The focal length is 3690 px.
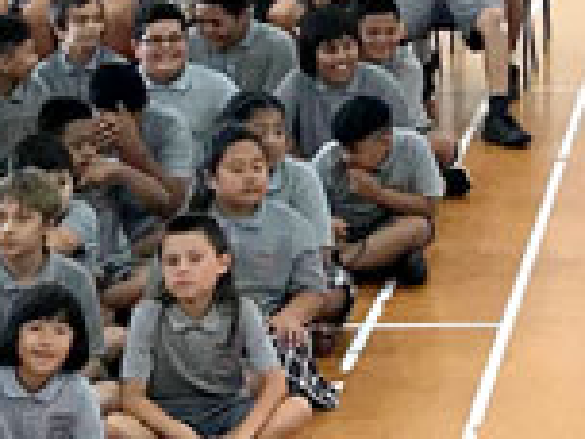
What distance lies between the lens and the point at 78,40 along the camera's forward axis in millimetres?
13524

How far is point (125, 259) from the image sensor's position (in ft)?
41.1

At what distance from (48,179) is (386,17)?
12.3 feet

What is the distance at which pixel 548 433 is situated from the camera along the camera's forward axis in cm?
1102

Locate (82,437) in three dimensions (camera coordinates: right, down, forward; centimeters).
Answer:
(-55, 57, 981)

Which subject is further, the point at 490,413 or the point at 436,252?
the point at 436,252

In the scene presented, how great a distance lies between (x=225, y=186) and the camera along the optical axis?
37.7 ft

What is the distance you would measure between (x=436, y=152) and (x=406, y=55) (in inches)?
22.5

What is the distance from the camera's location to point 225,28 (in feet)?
46.6

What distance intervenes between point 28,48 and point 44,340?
11.5 feet

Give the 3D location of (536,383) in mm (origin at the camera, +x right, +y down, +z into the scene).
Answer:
(773, 519, 11691)

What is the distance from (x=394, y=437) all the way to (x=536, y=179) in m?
4.52

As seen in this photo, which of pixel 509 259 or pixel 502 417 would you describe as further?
pixel 509 259

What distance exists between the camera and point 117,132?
41.4 ft

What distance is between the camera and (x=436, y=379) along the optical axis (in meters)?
11.8

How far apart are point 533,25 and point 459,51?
0.77m

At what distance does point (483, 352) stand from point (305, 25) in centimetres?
211

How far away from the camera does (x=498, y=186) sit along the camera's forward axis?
49.9 ft

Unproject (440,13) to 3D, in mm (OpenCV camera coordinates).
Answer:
(660, -918, 16460)

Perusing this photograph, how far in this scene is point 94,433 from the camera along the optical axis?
9.83 m
